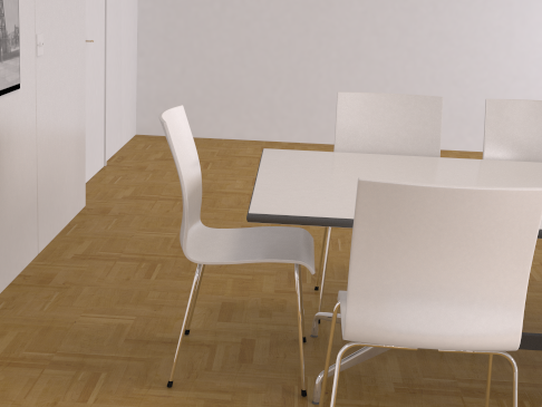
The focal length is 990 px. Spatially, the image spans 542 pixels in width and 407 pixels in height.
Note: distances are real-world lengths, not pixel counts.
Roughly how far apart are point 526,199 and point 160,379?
5.19 ft

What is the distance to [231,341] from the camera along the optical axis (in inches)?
155

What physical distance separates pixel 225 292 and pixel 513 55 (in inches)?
201

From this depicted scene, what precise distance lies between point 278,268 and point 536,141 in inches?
54.7

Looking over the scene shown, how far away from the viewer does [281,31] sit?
28.9 feet

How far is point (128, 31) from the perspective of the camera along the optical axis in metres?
8.39

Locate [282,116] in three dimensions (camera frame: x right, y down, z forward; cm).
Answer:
(10, -78, 895)

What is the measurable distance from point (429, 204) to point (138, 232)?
3.26 m

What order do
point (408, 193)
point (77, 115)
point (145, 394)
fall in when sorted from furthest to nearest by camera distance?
point (77, 115) > point (145, 394) > point (408, 193)

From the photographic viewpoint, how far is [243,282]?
15.5 feet

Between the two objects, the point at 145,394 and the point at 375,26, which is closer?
the point at 145,394

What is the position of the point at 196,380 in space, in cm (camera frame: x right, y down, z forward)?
(-27, 64, 353)

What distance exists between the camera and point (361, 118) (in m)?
4.52

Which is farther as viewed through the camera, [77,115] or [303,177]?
[77,115]

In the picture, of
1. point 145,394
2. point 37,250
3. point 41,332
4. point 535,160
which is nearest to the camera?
point 145,394

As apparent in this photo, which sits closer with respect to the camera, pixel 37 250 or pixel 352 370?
pixel 352 370

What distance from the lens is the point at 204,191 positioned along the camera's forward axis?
6.75 meters

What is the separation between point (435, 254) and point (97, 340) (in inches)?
68.4

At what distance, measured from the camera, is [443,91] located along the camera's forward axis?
887cm

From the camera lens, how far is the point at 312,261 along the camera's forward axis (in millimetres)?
3487

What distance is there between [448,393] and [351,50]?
563 cm

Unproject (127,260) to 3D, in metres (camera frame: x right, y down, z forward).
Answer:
(-0.73, 0.29, 5.00)

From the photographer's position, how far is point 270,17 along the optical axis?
877cm
